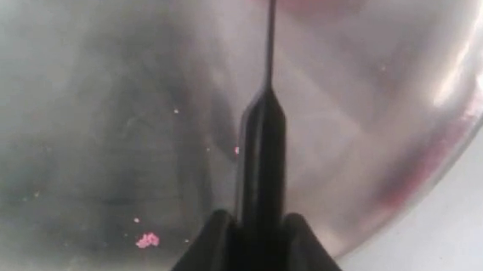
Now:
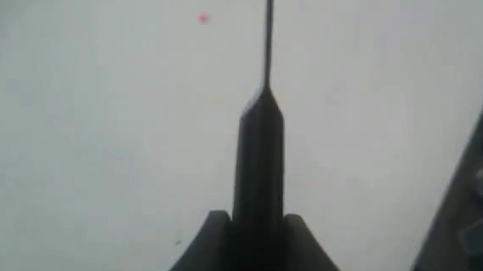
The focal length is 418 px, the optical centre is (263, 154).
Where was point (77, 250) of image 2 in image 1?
out of view
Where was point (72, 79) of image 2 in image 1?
out of view
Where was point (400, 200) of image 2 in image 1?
out of view
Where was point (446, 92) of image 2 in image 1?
out of view
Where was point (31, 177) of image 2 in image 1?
out of view
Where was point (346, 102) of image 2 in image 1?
out of view
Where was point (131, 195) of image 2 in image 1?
out of view
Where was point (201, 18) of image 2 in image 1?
out of view
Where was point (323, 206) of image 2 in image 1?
out of view
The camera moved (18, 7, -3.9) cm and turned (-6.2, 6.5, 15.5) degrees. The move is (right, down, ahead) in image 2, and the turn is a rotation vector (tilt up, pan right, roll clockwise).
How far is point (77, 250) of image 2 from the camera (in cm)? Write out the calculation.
Match in image 1: out of view, so can't triangulate
Depth by eye ≈ 24.3 cm
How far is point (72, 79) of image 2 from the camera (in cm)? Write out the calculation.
Match in image 1: out of view, so can't triangulate
Depth by eye ≈ 22.7 cm
